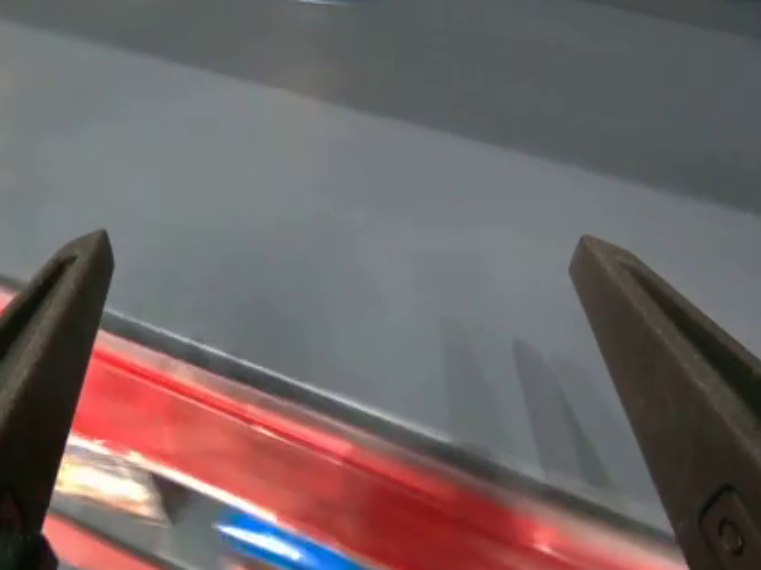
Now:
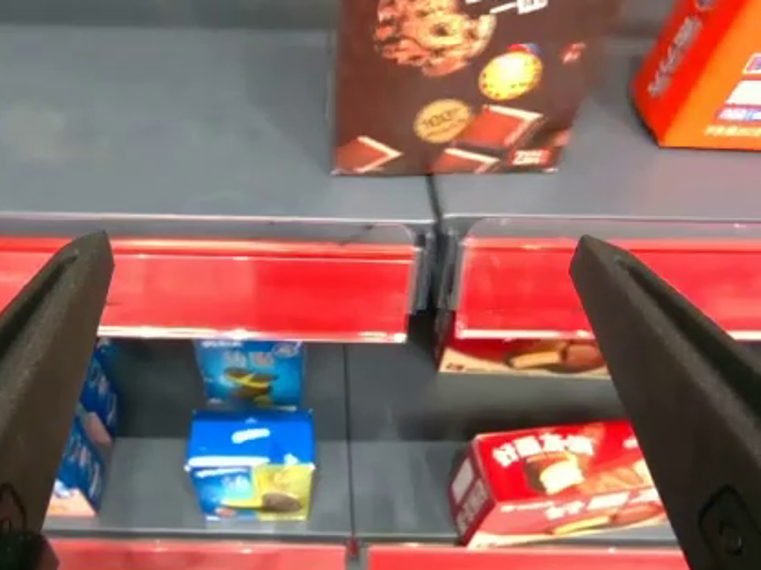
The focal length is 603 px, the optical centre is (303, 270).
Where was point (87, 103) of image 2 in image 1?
[753, 320]
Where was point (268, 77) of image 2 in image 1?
out of view
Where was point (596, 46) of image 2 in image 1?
out of view
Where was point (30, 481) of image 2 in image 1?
on the gripper
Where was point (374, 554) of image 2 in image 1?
out of view
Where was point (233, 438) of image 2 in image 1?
out of view
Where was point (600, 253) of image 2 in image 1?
on the gripper
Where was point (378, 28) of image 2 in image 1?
out of view
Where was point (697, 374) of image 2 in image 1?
on the gripper
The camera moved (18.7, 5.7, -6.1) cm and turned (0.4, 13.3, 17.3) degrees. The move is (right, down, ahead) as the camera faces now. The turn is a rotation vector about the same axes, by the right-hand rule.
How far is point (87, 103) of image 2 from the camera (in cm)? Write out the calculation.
Same point in image 1: (753, 320)
Lens distortion: small
Without the rotation = (753, 320) rotated by (-0.4, -13.3, -17.3) degrees = (562, 218)
Shift in x = 562 - 87 = 475 px
Pixels from centre = 562 - 303 = 259 px
Depth = (focal length * move right - pixels from centre * move ahead) / shift = (603 * 18.7 - 259 * (-6.1)) / 475 = (11276.1 - (-1579.9)) / 475 = 12856 / 475 = 27.1 cm
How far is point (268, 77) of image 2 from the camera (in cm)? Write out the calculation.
Same point in image 1: out of view, so can't triangulate
Depth by eye ~ 28.2 cm
